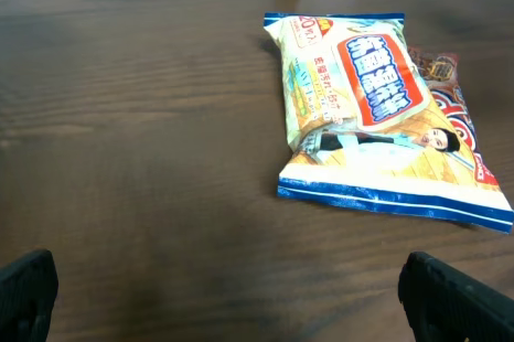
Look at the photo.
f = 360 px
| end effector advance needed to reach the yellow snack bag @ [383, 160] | 4.5 in |
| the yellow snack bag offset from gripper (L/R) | right 3.7 in |
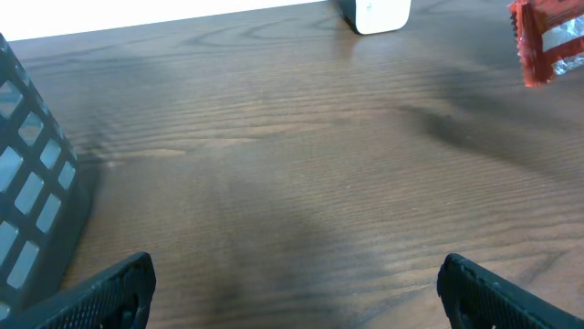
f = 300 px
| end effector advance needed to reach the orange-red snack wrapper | 5.4 in |
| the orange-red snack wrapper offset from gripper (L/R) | right 6.4 in |
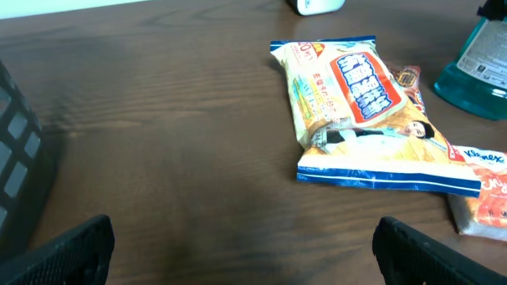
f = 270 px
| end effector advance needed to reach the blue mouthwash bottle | 8.0 in |
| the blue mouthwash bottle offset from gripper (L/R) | right 9.4 in |
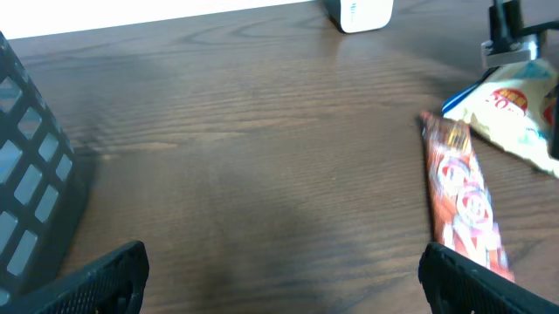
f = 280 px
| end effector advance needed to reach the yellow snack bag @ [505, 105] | 7.9 in |
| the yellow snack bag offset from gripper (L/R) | right 8.7 in |
